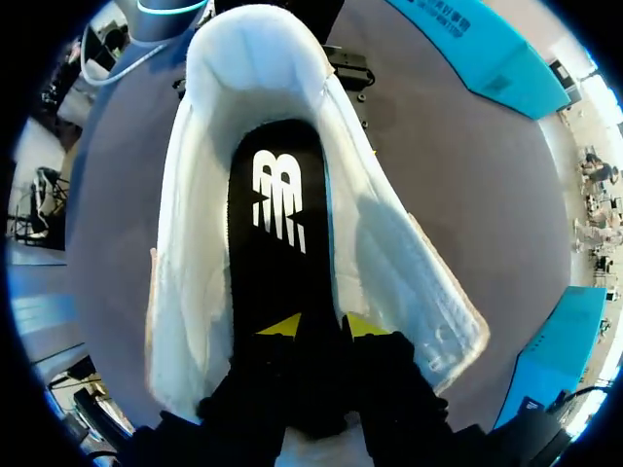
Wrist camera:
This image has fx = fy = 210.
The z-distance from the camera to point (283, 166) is 10.8 centimetres.
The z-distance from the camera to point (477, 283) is 16.3 centimetres.
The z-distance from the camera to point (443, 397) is 15.2 centimetres.
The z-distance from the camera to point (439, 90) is 17.4 centimetres.
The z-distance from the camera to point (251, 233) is 10.9 centimetres.
